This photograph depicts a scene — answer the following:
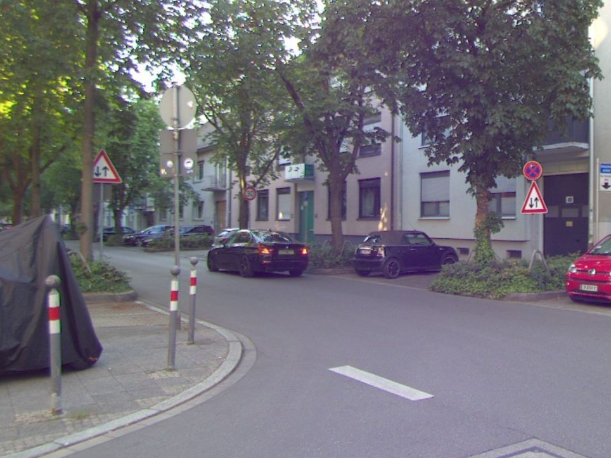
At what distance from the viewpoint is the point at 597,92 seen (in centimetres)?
1840

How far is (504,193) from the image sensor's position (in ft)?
73.4

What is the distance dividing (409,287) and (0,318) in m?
10.2

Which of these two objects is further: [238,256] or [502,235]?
[502,235]

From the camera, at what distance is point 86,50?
1455 centimetres

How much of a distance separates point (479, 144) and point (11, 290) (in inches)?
434

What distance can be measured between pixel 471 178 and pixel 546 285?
296 cm

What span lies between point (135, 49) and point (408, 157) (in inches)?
649

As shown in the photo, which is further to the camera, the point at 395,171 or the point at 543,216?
the point at 395,171

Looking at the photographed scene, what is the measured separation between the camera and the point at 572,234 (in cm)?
2019

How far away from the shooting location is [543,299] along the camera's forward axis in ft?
40.7

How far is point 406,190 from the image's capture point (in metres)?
27.4

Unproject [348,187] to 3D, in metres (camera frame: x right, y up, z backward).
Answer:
(2.26, 2.02, -31.81)

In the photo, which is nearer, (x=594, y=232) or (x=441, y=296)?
(x=441, y=296)

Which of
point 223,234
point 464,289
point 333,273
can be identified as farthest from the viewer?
point 223,234

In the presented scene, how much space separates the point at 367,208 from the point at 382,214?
2.22 m

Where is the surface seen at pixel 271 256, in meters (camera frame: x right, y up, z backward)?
(-0.94, -0.75, -18.65)

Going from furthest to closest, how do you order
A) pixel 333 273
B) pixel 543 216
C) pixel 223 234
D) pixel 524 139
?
1. pixel 223 234
2. pixel 543 216
3. pixel 333 273
4. pixel 524 139

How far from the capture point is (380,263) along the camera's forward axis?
62.3ft

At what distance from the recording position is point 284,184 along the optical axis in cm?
3876

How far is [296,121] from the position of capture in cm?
2443

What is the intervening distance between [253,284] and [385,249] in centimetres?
515

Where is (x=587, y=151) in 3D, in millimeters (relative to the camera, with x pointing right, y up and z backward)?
(8932, 2360, -18673)
